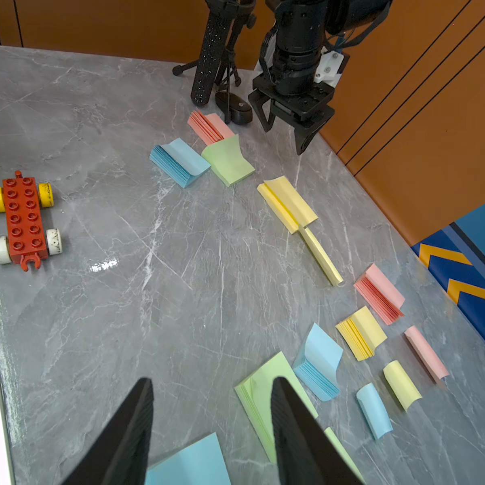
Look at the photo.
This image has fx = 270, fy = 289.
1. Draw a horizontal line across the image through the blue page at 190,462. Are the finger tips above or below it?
In the image, the finger tips are above the blue page at 190,462.
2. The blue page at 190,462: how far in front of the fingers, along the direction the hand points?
The blue page at 190,462: 7.6 cm.
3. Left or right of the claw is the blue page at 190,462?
Left, as far as I can tell.
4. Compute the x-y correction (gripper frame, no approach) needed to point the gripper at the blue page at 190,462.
The gripper should go 2.2 cm to the left and 20.1 cm down.
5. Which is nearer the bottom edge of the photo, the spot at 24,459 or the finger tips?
The spot at 24,459 is nearer the bottom of the photo than the finger tips.
